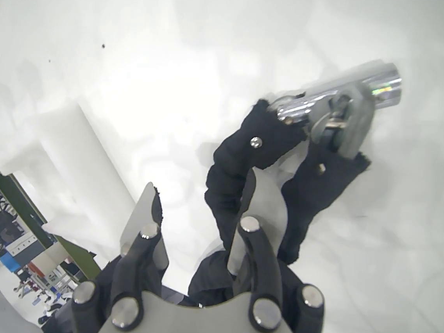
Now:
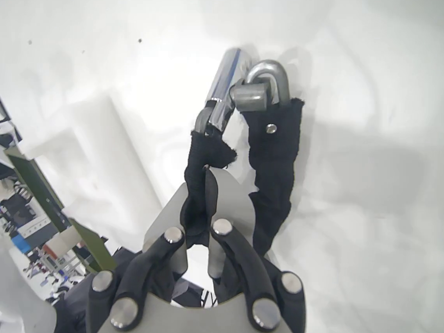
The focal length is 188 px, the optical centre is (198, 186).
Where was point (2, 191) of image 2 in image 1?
out of view
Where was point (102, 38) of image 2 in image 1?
[66, 45]
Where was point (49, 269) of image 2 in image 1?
[41, 287]
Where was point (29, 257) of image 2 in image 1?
[19, 275]
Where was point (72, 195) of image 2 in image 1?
[52, 210]
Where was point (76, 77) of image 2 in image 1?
[45, 87]
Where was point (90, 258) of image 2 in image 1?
[80, 274]
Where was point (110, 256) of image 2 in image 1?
[100, 270]
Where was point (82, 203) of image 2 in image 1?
[62, 217]
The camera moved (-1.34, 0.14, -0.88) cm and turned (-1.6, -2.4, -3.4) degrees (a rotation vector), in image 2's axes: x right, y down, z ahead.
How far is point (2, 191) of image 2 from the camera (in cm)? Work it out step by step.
Same point in image 1: out of view, so can't triangulate
Depth by eye ≈ 264.9 cm
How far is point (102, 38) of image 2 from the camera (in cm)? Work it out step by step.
Same point in image 1: (66, 45)
Lens distortion: too large to triangulate
Depth by eye ≈ 16.2 cm
